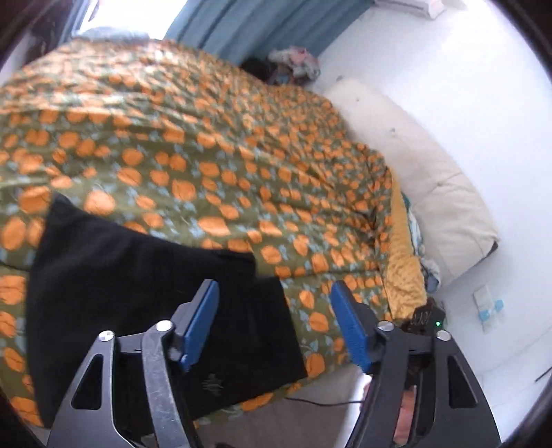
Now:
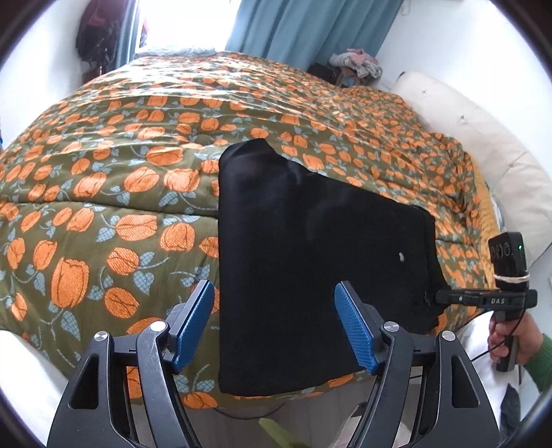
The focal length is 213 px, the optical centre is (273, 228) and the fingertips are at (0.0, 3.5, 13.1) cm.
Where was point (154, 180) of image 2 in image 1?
[21, 235]
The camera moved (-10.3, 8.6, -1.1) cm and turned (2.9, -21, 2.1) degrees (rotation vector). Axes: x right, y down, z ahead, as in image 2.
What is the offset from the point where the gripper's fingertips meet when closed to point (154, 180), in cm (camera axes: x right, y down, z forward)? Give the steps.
Same point in image 1: (21, 235)
Lens distortion: too large to triangulate
Depth by eye ≈ 22.6 cm
Right of the camera ≈ -14.4 cm
Down from the camera ≈ -5.9 cm
Offset = (right, down, depth) − fingertips = (-14.4, -5.9, 22.6) − (0.0, 3.5, 13.1) = (-14.4, -9.4, 9.5) cm
Would closing now pinch that exact spot? no
